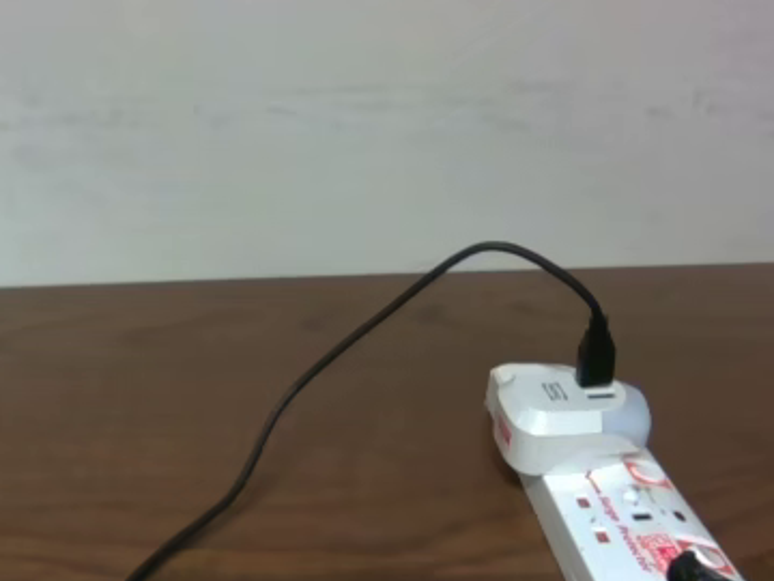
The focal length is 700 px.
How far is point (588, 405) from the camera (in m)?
0.331
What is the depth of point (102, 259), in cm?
61.6
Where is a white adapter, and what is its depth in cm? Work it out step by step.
Pixel: (570, 431)
Endpoints: (552, 545), (671, 485)
Size in the image = √((671 - 552)² + (545 - 485)²) = 133 px
Real size ≈ 6.6 cm
Depth = focal length × real size / size in the image = 700 × 6.6 / 133 = 34.7 cm
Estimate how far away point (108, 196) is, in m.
0.588
